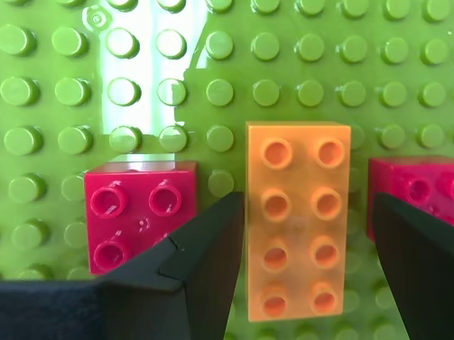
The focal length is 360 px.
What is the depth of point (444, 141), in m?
0.141
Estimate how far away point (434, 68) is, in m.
0.137
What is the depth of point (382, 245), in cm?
9.7
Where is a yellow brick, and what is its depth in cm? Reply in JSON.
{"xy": [298, 220], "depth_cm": 11.3}
